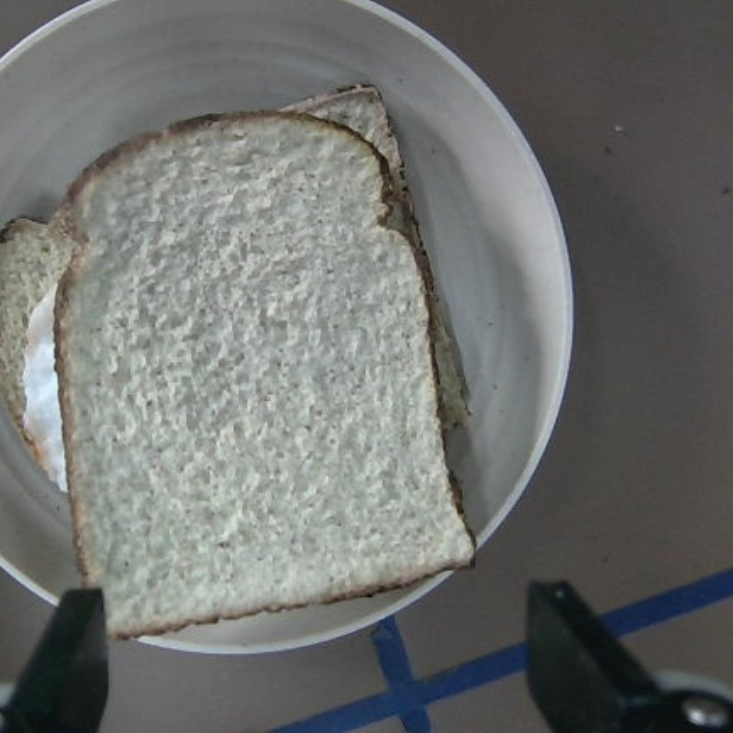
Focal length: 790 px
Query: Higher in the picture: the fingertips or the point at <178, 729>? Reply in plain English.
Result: The fingertips are higher in the picture.
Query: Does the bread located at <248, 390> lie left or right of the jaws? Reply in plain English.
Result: Confirmed: left.
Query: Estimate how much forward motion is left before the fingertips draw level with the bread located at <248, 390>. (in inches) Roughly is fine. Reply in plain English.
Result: 2 inches in the pointing direction.
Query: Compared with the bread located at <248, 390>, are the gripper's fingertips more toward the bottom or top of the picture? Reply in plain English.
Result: The gripper's fingertips are nearer the bottom of the picture than the bread located at <248, 390>.
